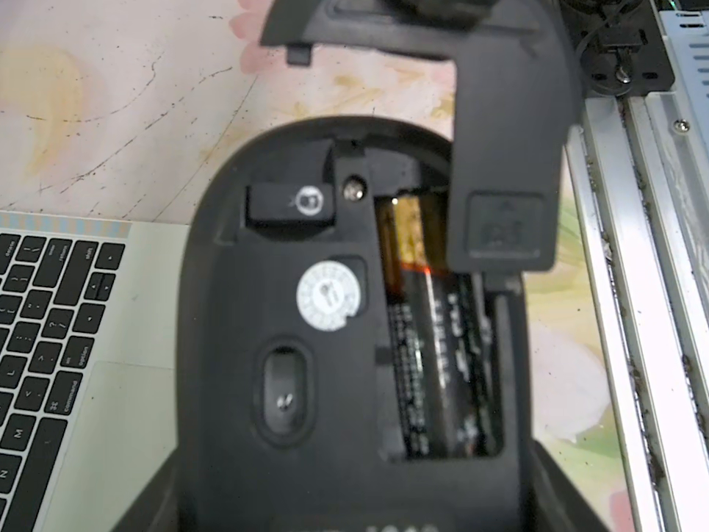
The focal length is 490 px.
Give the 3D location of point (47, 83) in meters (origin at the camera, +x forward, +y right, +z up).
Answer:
(0.390, -0.252, 0.141)

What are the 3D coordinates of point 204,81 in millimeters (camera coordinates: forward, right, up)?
(381, -120, 139)

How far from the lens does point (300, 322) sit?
0.273ft

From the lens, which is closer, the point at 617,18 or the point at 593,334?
the point at 593,334

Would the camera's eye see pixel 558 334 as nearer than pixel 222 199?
No

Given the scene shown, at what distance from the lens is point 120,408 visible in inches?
11.53

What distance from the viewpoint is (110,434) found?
289 millimetres

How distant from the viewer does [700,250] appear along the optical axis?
30.7cm

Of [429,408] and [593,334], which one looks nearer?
[429,408]

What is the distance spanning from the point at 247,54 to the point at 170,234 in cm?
15.8

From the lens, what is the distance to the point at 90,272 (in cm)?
32.2

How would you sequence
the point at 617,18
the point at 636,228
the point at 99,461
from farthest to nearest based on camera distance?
1. the point at 617,18
2. the point at 636,228
3. the point at 99,461

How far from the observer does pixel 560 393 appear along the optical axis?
28.9 centimetres

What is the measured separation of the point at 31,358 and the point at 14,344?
0.048ft

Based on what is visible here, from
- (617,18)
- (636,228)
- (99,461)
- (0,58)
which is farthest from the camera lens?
(0,58)

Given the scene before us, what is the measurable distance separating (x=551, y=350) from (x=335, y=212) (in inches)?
9.69

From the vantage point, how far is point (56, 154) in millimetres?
366

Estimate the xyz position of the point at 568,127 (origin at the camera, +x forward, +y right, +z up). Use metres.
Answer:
(0.078, 0.035, 0.021)

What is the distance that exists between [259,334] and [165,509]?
0.029 meters

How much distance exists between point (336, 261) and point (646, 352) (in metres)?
0.273

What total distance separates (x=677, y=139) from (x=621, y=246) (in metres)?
0.090

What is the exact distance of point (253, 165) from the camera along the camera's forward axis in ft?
0.292

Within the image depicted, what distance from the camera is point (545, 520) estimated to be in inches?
3.26
